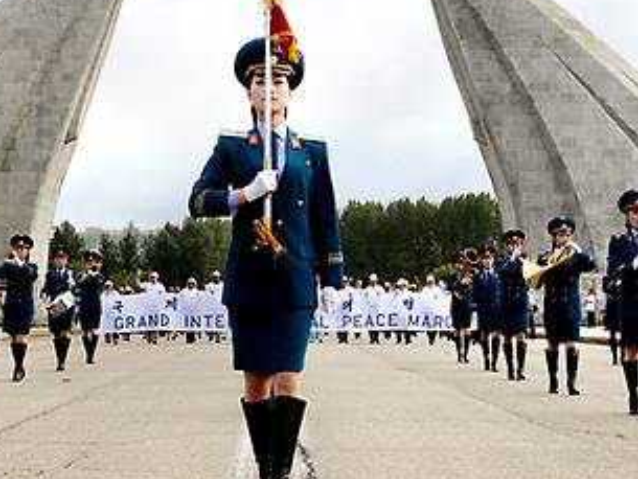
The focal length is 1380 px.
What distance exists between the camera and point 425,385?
58.0 ft

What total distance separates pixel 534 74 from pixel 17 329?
105 feet

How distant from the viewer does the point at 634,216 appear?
13117mm

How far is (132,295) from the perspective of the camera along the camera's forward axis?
43115 millimetres

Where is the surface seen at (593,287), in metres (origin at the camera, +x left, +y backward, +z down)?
(-8.62, -44.00, 1.50)

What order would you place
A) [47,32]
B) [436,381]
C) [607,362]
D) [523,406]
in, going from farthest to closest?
[47,32]
[607,362]
[436,381]
[523,406]

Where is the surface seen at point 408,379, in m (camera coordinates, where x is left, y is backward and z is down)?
(-1.23, -19.22, 1.93)

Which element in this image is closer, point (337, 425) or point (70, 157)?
point (337, 425)

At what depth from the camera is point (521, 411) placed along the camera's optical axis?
13494mm

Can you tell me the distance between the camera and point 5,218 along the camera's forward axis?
48.1 metres

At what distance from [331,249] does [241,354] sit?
75cm

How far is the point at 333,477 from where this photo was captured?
802 centimetres

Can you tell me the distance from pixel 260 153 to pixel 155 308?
36.3 metres

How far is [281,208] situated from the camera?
676 cm

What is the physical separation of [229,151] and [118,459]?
280 centimetres

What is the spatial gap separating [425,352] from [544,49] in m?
19.8

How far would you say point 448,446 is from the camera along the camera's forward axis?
9.80 m

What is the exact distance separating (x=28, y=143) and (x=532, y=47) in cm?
1824

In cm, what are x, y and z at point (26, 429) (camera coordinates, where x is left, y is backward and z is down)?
(235, -1105, 152)

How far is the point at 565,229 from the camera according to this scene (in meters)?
16.3

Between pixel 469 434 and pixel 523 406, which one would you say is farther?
pixel 523 406

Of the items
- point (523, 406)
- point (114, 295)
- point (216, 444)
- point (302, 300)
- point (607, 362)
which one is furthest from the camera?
point (114, 295)

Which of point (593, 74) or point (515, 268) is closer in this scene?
point (515, 268)
